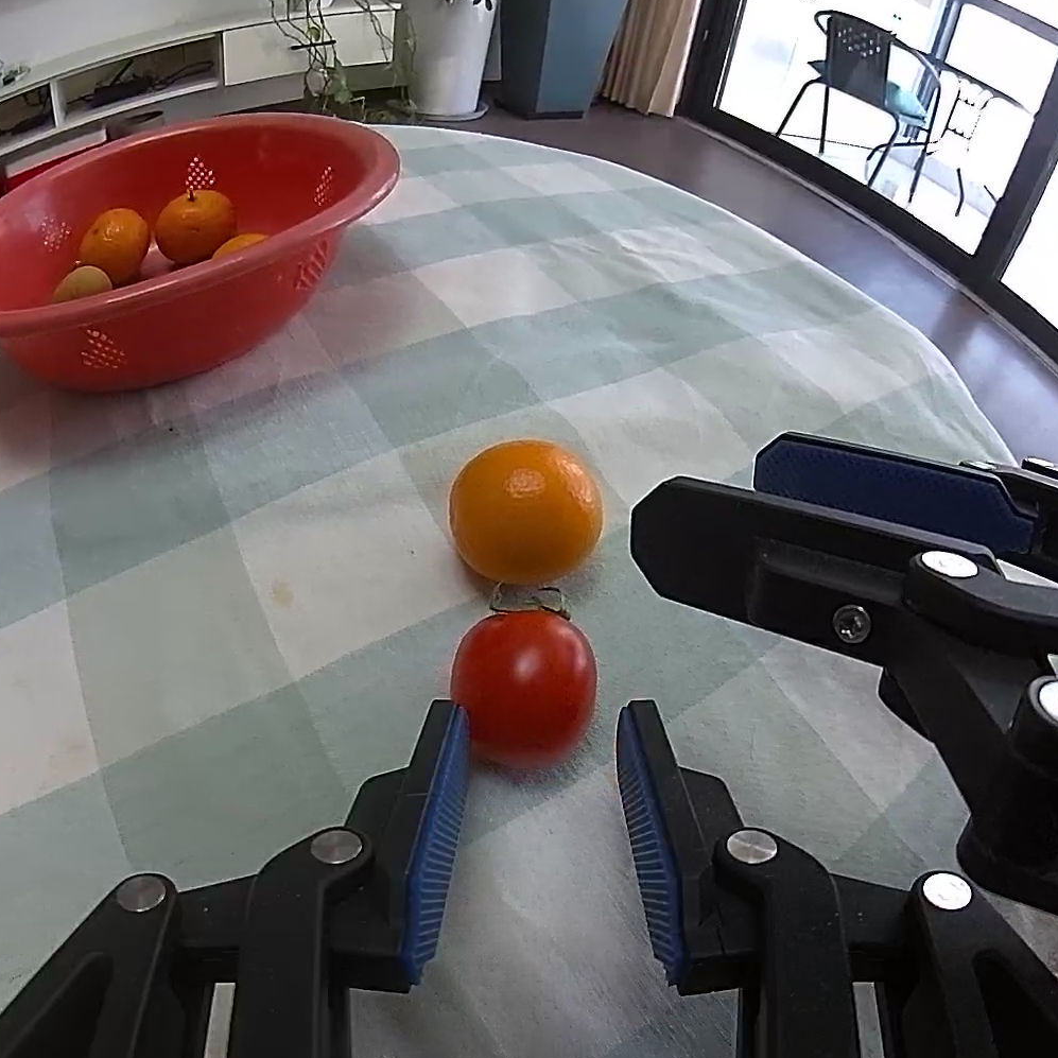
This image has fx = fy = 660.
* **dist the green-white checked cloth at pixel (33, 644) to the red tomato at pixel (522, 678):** 13.3 centimeters
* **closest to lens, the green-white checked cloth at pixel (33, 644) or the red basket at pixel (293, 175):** the green-white checked cloth
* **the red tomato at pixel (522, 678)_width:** 2.9 centimeters
